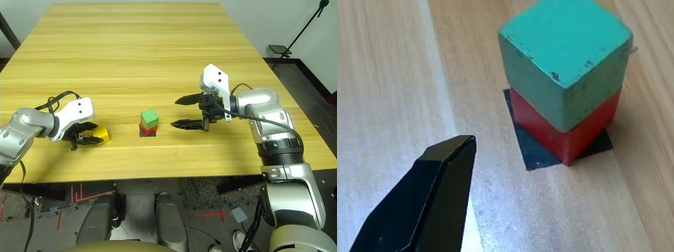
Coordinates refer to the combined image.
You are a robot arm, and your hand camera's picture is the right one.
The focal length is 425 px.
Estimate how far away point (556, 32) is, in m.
0.175
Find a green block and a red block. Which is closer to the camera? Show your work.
Green block: at (566, 36), depth: about 17.4 cm
Red block: at (544, 127), depth: about 21.0 cm
Depths: 17.4 < 21.0
Answer: green block
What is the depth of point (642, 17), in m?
0.274
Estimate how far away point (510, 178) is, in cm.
22.4
